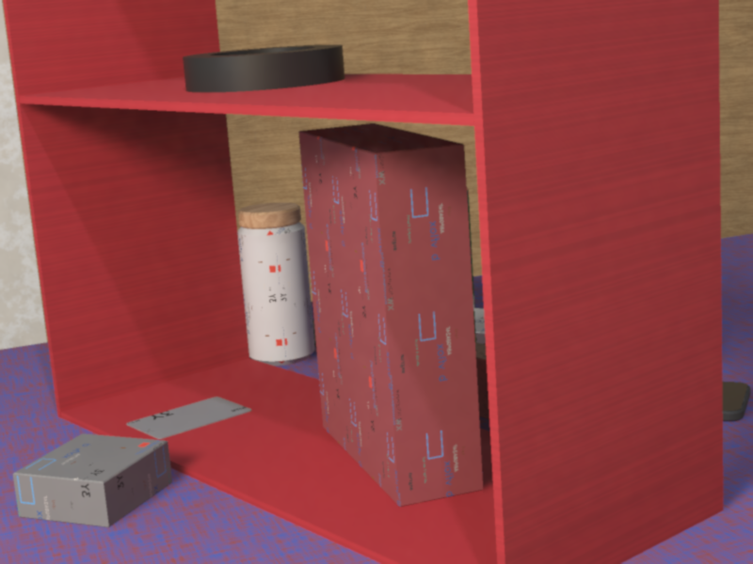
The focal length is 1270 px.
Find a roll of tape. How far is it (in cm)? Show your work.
Pixel: (264, 69)
Opposite edges: (185, 75), (342, 62)
Apparent span = sqrt((342 - 185)^2 + (75 - 62)^2) = 158 px
True span: about 11.1 cm
Distance from the camera = focal length * true span / apparent span = 1270 * 11.1 / 158 = 89.2 cm
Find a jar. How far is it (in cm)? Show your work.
Pixel: (276, 283)
Opposite edges: (268, 203), (284, 363)
Apparent span = sqrt((284 - 268)^2 + (363 - 203)^2) = 161 px
True span: about 14.6 cm
Distance from the camera = focal length * true span / apparent span = 1270 * 14.6 / 161 = 115.2 cm
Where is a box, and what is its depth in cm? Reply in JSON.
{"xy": [394, 305], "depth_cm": 78.2}
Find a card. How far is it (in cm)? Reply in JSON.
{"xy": [188, 417], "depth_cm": 101.2}
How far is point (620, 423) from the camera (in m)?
0.708
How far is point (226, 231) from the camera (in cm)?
113.6
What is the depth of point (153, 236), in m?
1.089
